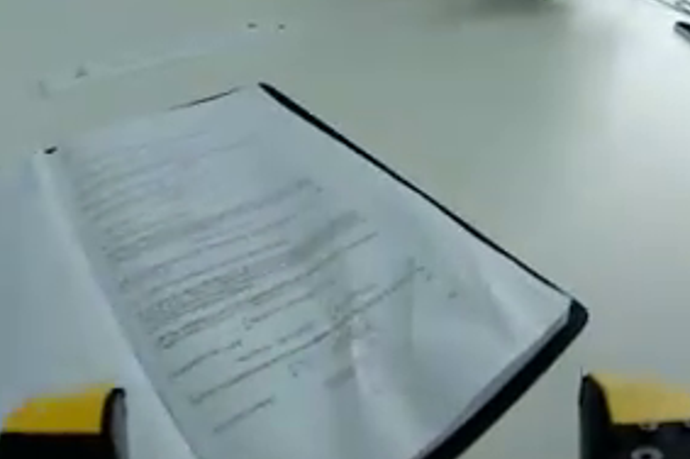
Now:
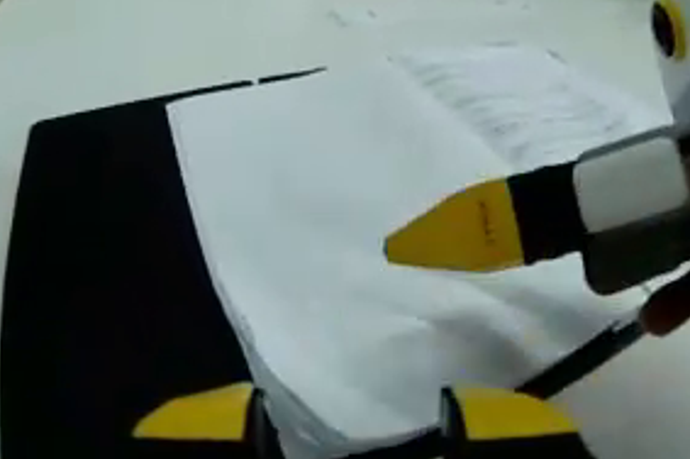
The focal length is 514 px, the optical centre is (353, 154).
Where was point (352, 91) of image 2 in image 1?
out of view
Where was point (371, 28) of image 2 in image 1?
[69, 95]
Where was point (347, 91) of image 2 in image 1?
out of view
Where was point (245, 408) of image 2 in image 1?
on the gripper
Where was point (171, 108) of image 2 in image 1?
out of view
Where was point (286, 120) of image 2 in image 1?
out of view
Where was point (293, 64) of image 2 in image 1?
out of view
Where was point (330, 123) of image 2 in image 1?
out of view
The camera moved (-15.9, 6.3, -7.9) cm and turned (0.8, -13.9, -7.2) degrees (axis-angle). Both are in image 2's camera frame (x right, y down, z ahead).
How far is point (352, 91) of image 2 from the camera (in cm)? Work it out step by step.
Match in image 1: out of view, so can't triangulate
Depth by eye: about 39.1 cm
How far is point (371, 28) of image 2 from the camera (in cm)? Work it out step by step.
Match in image 1: (69, 95)
Lens distortion: too large to triangulate
Depth by eye: about 53.3 cm
